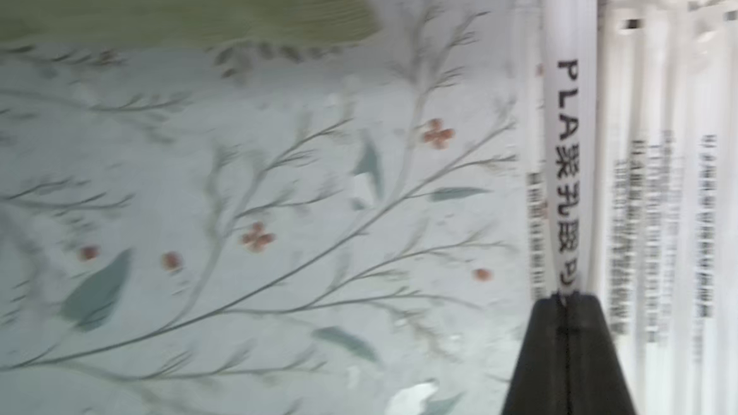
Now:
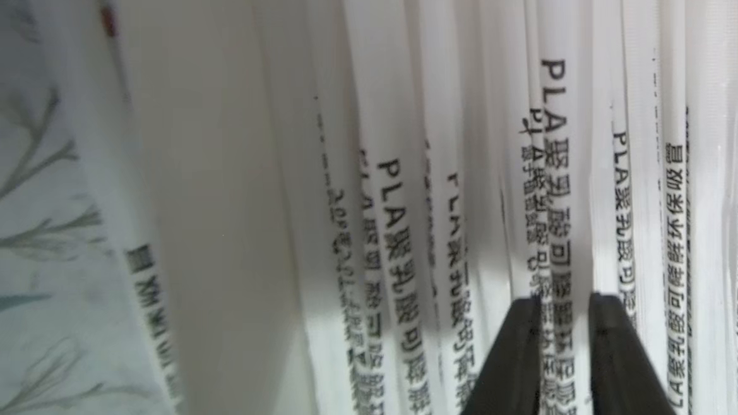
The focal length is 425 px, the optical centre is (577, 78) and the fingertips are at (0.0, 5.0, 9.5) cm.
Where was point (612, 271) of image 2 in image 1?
[737, 231]
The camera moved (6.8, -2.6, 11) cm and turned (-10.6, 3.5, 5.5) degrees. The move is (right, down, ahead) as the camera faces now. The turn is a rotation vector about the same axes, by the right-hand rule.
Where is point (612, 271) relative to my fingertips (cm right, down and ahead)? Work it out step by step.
Match in image 1: (737, 231)
Lens distortion: small
Corrected for the turn = (737, 231) rotated by (10.6, -3.5, -5.5) degrees = (711, 131)
Shift in y = 131 - 271 = -140 px
Pixels from centre = 131 - 78 = 53 px
Depth = (focal length × move down - pixels from centre × move ahead) / shift = (425 × (-2.6) - 53 × 11) / (-140) = (-1105 - 583) / (-140) = -1688 / (-140) = 12.1 cm
Right of the camera ≈ 1.0 cm
Down from the camera ≈ 5.1 cm
Offset = (right, down, depth) - fingertips = (1.0, 5.1, 12.1) - (0.0, 5.0, 9.5) = (1.0, 0.1, 2.6) cm
If I closed now, would that point be between the fingertips? no
